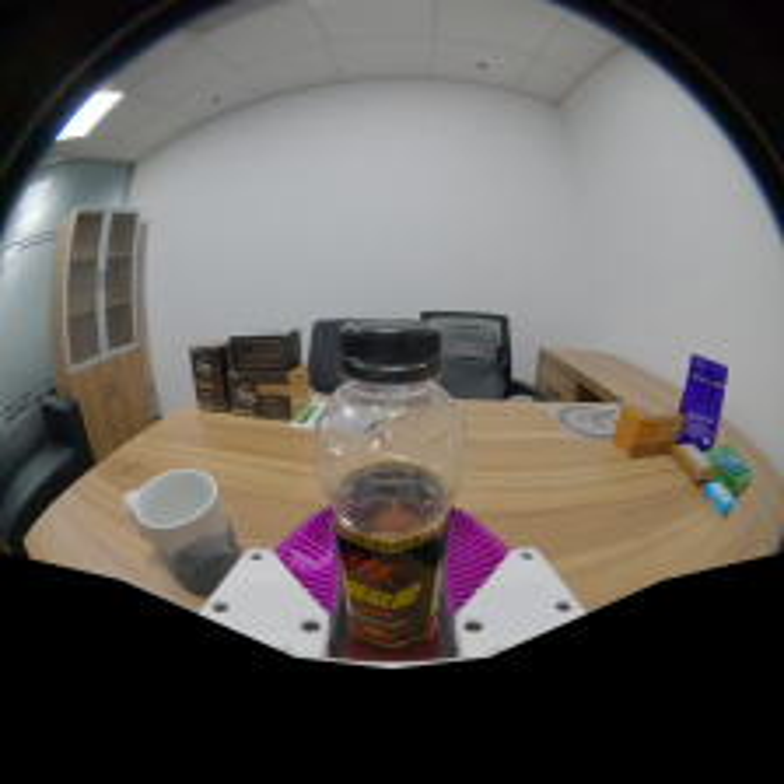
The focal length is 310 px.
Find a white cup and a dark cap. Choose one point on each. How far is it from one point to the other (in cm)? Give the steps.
White cup: at (180, 512), depth ≈ 23.3 cm
Dark cap: at (397, 348), depth ≈ 9.2 cm
Gap across the image ≈ 25.7 cm
Depth gap = 23.3 - 9.2 = 14.1 cm
Distance = sqrt(gap across the image^2 + depth gap^2) = sqrt(25.7^2 + 14.1^2) = 29.3 cm
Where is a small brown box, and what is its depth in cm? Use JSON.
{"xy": [208, 362], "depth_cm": 56.5}
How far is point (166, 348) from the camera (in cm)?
186.7
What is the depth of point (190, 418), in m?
0.56
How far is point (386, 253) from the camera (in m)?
1.59
